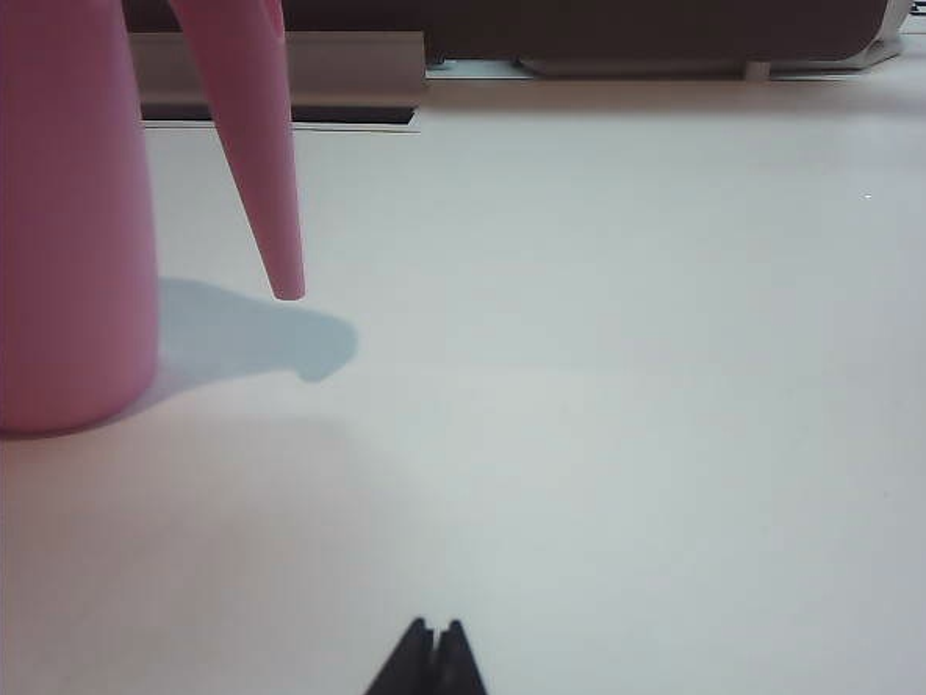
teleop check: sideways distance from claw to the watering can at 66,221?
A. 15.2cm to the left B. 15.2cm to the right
A
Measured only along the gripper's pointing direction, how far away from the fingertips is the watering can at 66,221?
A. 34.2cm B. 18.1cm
B
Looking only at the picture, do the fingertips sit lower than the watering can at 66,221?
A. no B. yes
B
